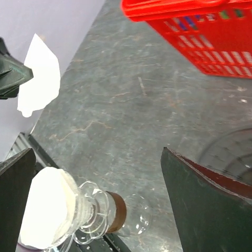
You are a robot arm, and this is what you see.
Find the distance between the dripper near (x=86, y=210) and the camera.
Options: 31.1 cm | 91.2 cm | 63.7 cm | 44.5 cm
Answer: 31.1 cm
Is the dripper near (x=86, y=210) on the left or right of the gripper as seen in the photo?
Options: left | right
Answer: left
